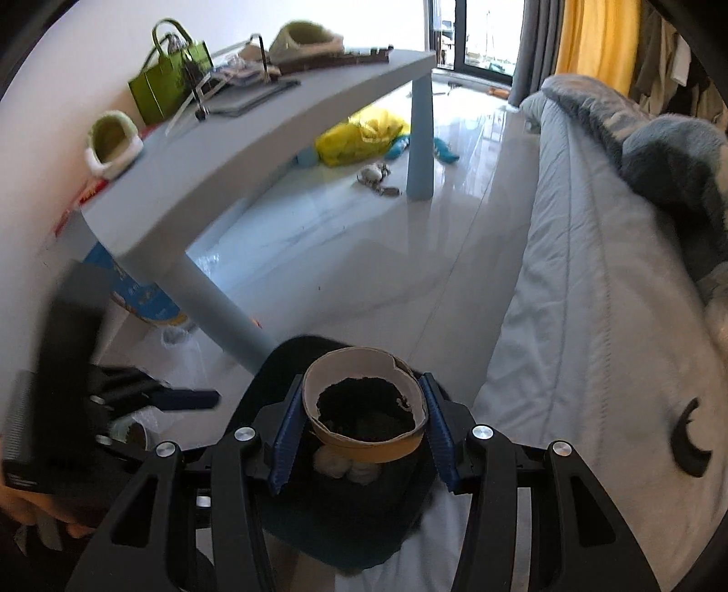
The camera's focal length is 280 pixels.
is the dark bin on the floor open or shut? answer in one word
open

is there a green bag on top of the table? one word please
yes

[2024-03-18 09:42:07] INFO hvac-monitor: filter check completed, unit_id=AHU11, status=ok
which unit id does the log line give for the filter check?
the log gives the unit id as AHU11.

Less than 6 in between the lens and the desk located at <255, 132>?
No.

Please give distance of the point at <469, 376> from the point at <323, 97>. Round it.
22 in.

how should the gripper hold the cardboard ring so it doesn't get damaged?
grip it gently from both sides so the cardboard doesn't get crushed.

What's the camera's distance to the dark bin located at <273, 374>? Round it.
12 in.

